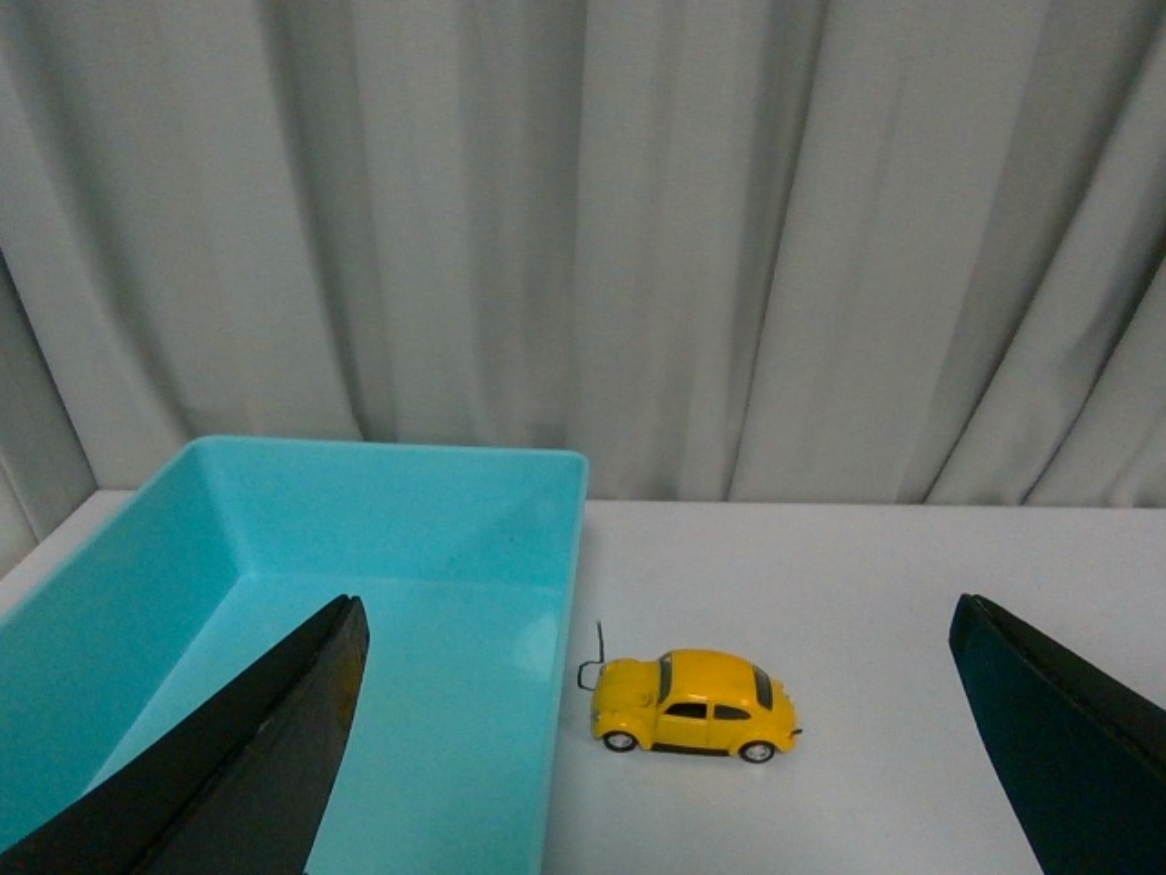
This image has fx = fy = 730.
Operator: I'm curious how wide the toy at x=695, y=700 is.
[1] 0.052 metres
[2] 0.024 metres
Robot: 1
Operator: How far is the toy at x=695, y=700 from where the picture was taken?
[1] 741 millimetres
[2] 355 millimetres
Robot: 2
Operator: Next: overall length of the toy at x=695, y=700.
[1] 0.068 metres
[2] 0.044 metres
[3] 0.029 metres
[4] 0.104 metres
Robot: 4
